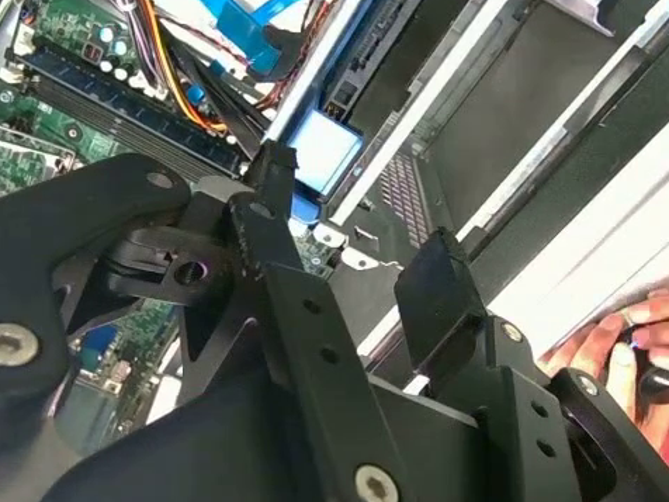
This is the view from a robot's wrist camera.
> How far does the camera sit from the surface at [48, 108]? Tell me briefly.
0.344 meters or so.
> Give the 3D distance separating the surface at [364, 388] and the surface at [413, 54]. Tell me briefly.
Around 0.144 meters, point to point.
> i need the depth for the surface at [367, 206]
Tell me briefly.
Close to 0.247 meters.
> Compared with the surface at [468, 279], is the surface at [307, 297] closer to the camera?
yes
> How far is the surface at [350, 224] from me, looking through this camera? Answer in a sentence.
The camera is 0.232 meters from the surface at [350, 224].
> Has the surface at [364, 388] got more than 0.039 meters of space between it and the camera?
yes
